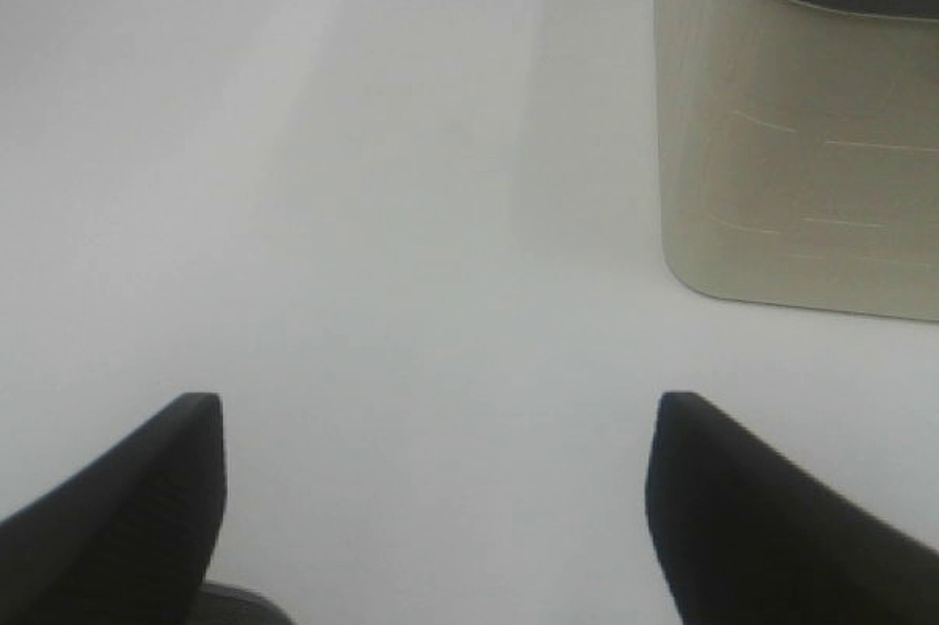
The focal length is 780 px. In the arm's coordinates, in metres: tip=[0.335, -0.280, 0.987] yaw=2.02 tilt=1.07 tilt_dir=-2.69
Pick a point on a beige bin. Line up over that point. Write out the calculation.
Beige bin: at (800, 162)
Going straight down, the gripper lands: below the picture
Gap right in the picture ≈ 0.160 m
Gap up in the picture ≈ 0.192 m
Picture right, in the arm's axes = (cos(yaw), sin(yaw)) = (cos(2.02), sin(2.02)) = (-0.434, 0.901)
Picture up, in the arm's axes = (-sin(yaw), cos(yaw)) = (-0.901, -0.434)
Move = gap right × picture right + gap up × picture up = 0.160 × (-0.434, 0.901) + 0.192 × (-0.901, -0.434) = (-0.242, 0.061) m
Goal = tip + move = (0.335, -0.280) + (-0.242, 0.061) = (0.093, -0.219) m
Distance to move = √((-0.242)² + 0.061²) = 0.250 m
Lined up before the move (within 0.02 m)? 0.250 ≥ 0.02, so no
